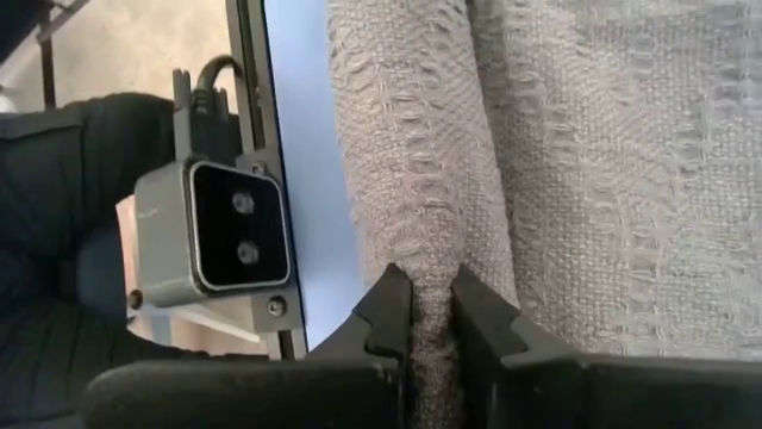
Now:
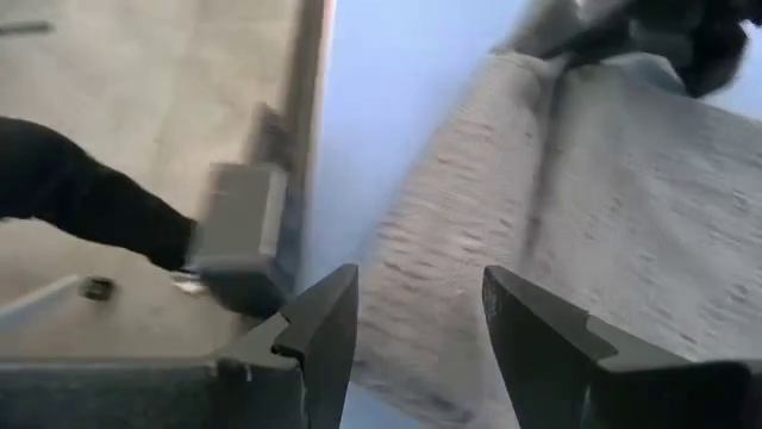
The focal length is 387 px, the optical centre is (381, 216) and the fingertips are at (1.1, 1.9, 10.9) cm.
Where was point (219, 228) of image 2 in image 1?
[156, 254]
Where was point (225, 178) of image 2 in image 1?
[146, 194]
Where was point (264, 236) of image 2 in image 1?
[188, 264]
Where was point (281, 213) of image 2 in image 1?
[198, 226]
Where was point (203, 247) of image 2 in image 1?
[151, 276]
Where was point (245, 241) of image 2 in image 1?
[178, 264]
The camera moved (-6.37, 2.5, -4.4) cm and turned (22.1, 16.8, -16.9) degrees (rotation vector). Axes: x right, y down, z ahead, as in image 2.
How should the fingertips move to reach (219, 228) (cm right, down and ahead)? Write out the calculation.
In image 1: (156, 254)
Lens distortion: small
Without the rotation = (156, 254) rotated by (-22.1, -16.8, 16.9) degrees = (-98, 333)
Disparity in x = -98 - 219 = -317 px
Pixels from centre = -98 - 381 = -479 px
Depth = (focal length * move right - pixels from centre * move ahead) / disparity = (387 * (-6.37) - (-479) * (-4.4)) / (-317) = (-2465.19 - 2107.6) / (-317) = -4572.79 / (-317) = 14.4 cm
Right of the camera = (x - centre x) * depth / focal length = (219 - 381) * 14.4 / 387 = -6.0 cm
Down from the camera = (y - centre y) * depth / focal length = (228 - 216) * 14.4 / 387 = 0.4 cm
From the fingertips = (right, down, depth) - fingertips = (-6.0, 0.4, 14.4) - (1.1, 1.9, 10.9) = (-7.1, -1.5, 3.5) cm
If I closed now, would that point be between the fingertips? no
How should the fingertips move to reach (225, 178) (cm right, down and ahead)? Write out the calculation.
In image 1: (146, 194)
Lens distortion: small
Without the rotation = (146, 194) rotated by (-22.1, -16.8, 16.9) degrees = (-57, 251)
Disparity in x = -57 - 225 = -282 px
Pixels from centre = -57 - 381 = -438 px
Depth = (focal length * move right - pixels from centre * move ahead) / disparity = (387 * (-6.37) - (-438) * (-4.4)) / (-282) = (-2465.19 - 1927.2) / (-282) = -4392.39 / (-282) = 15.6 cm
Right of the camera = (x - centre x) * depth / focal length = (225 - 381) * 15.6 / 387 = -6.3 cm
Down from the camera = (y - centre y) * depth / focal length = (178 - 216) * 15.6 / 387 = -1.5 cm
From the fingertips = (right, down, depth) - fingertips = (-6.3, -1.5, 15.6) - (1.1, 1.9, 10.9) = (-7.4, -3.4, 4.7) cm
If I closed now, would that point be between the fingertips? no
